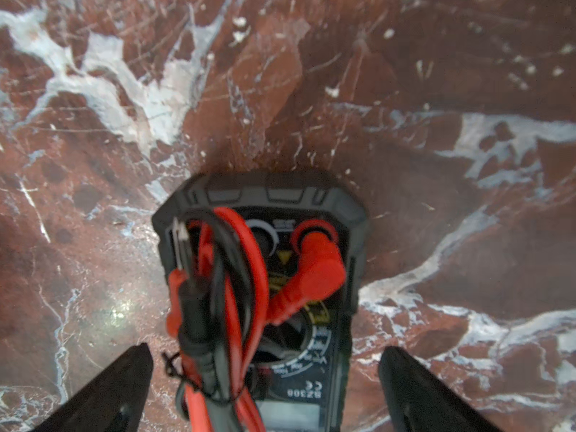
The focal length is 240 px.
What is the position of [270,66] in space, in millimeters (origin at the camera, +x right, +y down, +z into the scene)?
(-6, -46, 80)

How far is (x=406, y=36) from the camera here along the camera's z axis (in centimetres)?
7.8

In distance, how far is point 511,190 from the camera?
9.8 centimetres

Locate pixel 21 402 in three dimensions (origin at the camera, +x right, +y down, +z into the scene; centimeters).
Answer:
(-19.1, 12.5, 15.3)

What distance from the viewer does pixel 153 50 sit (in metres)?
0.08

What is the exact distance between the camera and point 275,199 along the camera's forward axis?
0.226 ft

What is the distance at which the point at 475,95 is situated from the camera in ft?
0.28

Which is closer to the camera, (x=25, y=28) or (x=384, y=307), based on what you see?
(x=25, y=28)

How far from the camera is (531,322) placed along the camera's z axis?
122 millimetres

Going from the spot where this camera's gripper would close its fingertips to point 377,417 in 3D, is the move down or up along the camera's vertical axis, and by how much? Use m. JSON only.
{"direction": "down", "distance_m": 0.062}

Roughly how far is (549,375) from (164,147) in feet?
0.68

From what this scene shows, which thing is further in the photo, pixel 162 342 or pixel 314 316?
pixel 162 342

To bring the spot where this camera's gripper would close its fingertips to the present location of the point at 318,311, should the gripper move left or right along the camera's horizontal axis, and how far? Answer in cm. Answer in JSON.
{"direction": "right", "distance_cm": 1.9}

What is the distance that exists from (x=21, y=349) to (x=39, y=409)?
6.0 cm

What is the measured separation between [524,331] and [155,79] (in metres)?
0.19

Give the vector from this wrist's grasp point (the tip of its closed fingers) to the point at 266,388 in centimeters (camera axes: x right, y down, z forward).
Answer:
(0.0, 1.5, 0.4)

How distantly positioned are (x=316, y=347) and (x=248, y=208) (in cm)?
5.5

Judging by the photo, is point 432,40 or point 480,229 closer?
point 432,40

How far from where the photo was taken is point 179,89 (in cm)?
8.1

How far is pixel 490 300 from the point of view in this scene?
0.386ft

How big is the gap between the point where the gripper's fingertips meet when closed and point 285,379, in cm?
1.3

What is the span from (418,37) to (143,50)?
8.7cm

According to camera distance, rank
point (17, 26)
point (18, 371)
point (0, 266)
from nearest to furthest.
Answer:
point (17, 26) < point (0, 266) < point (18, 371)

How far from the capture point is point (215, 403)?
2.61 inches

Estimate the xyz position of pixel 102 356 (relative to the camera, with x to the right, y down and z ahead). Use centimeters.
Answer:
(-11.1, 7.9, 13.4)

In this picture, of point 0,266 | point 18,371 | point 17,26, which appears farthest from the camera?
point 18,371

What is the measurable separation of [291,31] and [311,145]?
0.03 m
